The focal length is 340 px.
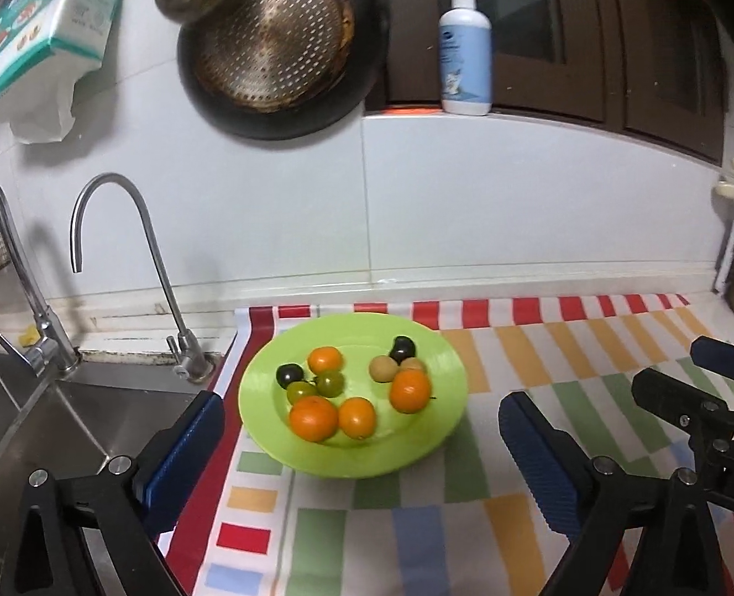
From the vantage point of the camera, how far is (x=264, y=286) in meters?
0.425

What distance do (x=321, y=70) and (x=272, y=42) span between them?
5.7 centimetres

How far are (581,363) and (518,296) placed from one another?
12.7 centimetres

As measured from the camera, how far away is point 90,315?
1.411 feet

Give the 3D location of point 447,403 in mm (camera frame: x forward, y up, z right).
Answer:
(286, -94, 72)

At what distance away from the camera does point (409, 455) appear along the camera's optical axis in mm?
240

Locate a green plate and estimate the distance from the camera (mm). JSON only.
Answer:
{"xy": [443, 410], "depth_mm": 281}

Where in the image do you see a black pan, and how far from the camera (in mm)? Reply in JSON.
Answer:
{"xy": [277, 45], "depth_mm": 244}

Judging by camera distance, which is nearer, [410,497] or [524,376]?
[410,497]

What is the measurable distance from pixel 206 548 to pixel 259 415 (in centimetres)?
13.2

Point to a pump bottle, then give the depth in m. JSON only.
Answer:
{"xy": [466, 55], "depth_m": 0.290}

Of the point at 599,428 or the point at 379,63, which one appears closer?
the point at 599,428

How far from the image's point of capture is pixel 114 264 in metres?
0.400

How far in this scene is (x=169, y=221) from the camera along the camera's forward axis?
37.4cm

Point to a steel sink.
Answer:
[6,431]

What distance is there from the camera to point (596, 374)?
311 millimetres

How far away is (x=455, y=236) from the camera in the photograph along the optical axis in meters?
0.397

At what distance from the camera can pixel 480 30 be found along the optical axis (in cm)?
27.1

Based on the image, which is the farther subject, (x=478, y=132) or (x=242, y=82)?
(x=478, y=132)

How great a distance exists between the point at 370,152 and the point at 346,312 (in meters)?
0.191

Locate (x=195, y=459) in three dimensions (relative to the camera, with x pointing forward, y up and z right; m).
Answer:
(0.081, -0.047, -0.049)
